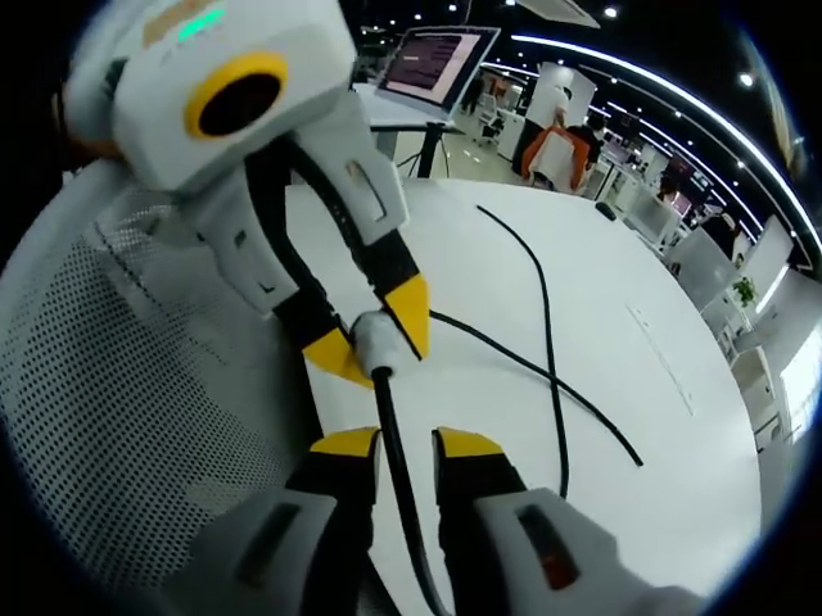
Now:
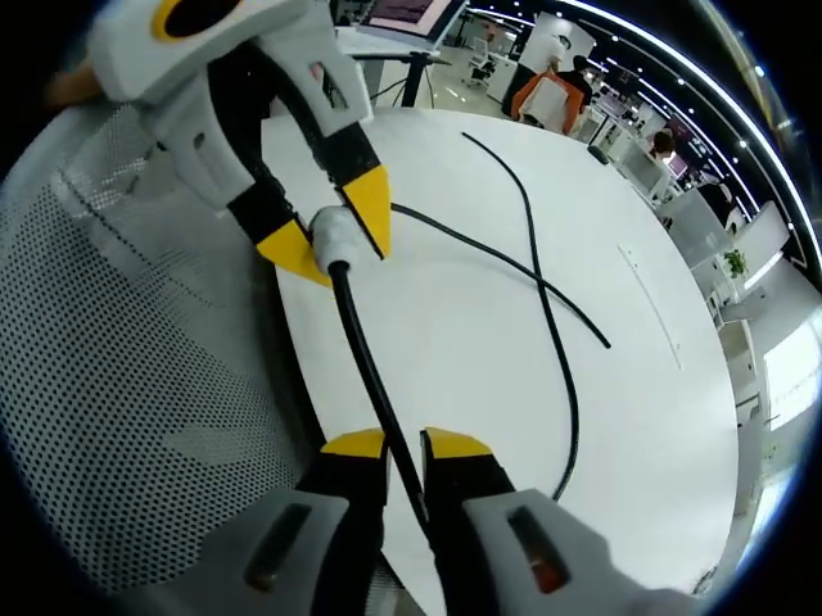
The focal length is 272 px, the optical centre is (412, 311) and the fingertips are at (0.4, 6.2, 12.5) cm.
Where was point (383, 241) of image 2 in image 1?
[422, 346]
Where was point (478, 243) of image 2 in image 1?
[497, 343]
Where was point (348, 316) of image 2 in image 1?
[387, 419]
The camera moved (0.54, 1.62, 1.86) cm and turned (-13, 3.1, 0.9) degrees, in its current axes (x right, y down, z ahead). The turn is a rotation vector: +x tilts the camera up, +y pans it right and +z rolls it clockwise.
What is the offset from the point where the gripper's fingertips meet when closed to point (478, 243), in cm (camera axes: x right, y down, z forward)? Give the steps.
Same point in image 1: (497, 343)
Lens distortion: too large to triangulate
Depth by eye ≈ 29.7 cm
Right of the camera ≈ 7.5 cm
Down from the camera ≈ -7.8 cm
From the fingertips = (right, down, depth) - fingertips = (7.5, -7.8, 29.7) - (0.4, 6.2, 12.5) = (7.1, -14.0, 17.2) cm
If I closed now, would that point be between the fingertips? no
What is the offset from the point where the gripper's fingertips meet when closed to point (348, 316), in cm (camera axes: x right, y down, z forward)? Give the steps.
Same point in image 1: (387, 419)
Lens distortion: too large to triangulate
Depth by eye ≈ 9.6 cm
Right of the camera = (x - centre x) · depth / focal length = (348 - 412) · 9.6 / 272 = -2.3 cm
Down from the camera = (y - centre y) · depth / focal length = (316 - 311) · 9.6 / 272 = 0.2 cm
From the fingertips = (right, down, depth) - fingertips = (-2.3, 0.2, 9.6) - (0.4, 6.2, 12.5) = (-2.7, -6.0, -2.9) cm
If I closed now, would that point be between the fingertips? no
